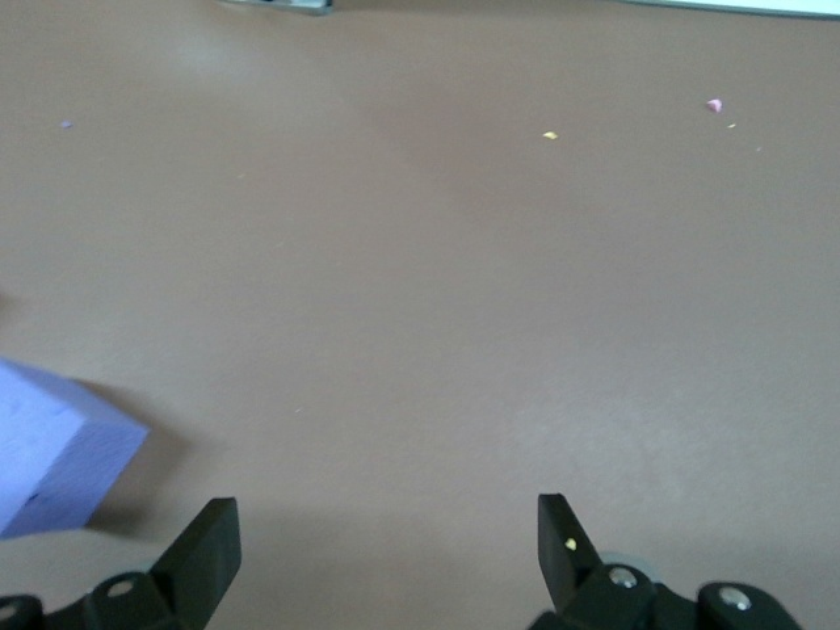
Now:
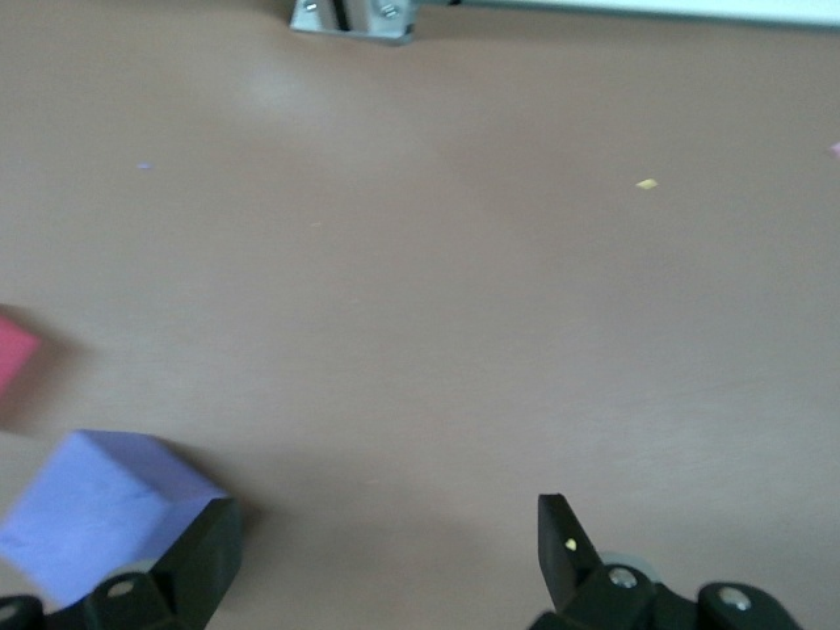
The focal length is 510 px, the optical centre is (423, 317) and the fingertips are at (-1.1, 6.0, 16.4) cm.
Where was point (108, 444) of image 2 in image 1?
[26, 370]
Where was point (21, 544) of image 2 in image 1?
out of view
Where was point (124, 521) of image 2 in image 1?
[37, 439]
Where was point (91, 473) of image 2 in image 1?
[5, 393]
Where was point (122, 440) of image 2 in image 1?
[42, 374]
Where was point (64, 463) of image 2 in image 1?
out of view
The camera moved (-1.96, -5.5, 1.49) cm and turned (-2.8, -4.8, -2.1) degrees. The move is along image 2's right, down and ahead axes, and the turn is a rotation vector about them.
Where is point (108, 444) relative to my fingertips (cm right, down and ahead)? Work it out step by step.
In image 1: (26, 370)
Lens distortion: small
Corrected for the turn = (26, 370) rotated by (2.8, 4.8, 2.1) degrees = (91, 330)
Disparity in y = 330 − 444 = -114 px
Pixels from centre = 330 − 317 = 13 px
Depth = (focal length × move down − pixels from centre × move ahead) / disparity = (510 × (-5.5) − 13 × 1.49) / (-114) = (-2805 − 19.37) / (-114) = -2824.37 / (-114) = 24.8 cm
Right of the camera ≈ -15.6 cm
Down from the camera ≈ 6.2 cm
Offset = (right, down, depth) − fingertips = (-15.6, 6.2, 24.8) − (-1.1, 6.0, 16.4) = (-14.5, 0.2, 8.4) cm
Between the fingers? no
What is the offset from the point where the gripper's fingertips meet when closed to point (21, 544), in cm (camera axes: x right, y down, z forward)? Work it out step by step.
In image 1: out of view, so can't triangulate
Depth by eye ≈ 22.4 cm
Right of the camera ≈ -17.8 cm
Down from the camera ≈ 10.1 cm
Offset = (right, down, depth) − fingertips = (-17.8, 10.1, 22.4) − (-1.1, 6.0, 16.4) = (-16.7, 4.1, 6.0) cm
Between the fingers? no
